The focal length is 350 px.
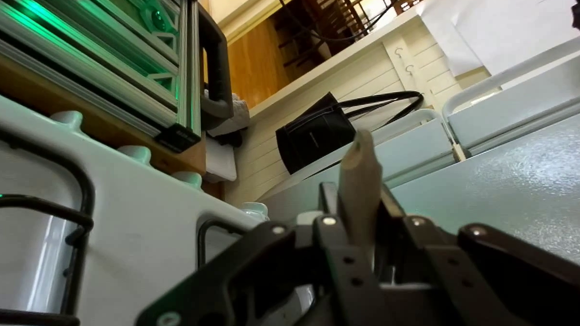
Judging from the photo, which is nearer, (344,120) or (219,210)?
(219,210)

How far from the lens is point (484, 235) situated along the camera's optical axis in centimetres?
11.7

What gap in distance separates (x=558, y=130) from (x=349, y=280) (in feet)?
1.78

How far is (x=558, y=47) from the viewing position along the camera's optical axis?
0.54 metres

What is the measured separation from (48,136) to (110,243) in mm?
83

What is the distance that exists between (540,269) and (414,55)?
1.58m

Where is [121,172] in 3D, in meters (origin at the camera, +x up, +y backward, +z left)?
(-0.008, -0.277, 0.132)

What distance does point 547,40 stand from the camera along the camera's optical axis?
1.22 meters

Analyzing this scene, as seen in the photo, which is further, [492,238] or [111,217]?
[111,217]

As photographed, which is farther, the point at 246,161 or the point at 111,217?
the point at 246,161

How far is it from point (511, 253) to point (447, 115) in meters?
0.54

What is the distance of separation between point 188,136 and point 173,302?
1.075 ft

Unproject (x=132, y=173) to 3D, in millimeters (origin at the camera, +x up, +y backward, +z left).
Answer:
(-8, -286, 128)

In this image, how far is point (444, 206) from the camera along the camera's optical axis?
538mm

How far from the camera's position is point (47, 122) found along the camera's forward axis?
9.48 inches

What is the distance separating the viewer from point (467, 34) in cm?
137.2

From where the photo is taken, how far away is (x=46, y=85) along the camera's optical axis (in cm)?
30.8

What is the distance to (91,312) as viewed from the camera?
213mm

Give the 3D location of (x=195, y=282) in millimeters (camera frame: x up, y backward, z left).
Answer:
(-32, -94, 25)

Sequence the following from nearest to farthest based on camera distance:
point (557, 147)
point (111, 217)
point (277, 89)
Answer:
point (111, 217) < point (557, 147) < point (277, 89)

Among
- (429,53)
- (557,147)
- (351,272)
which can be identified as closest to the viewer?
(351,272)

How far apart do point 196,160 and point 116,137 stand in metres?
0.10

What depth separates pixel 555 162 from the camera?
48.2 cm
